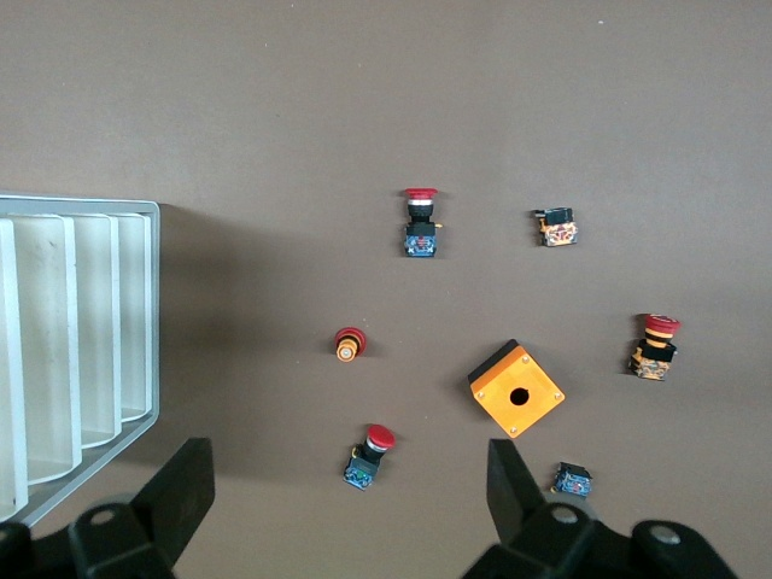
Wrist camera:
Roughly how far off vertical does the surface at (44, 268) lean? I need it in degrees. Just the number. 12
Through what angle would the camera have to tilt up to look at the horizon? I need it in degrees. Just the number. 80
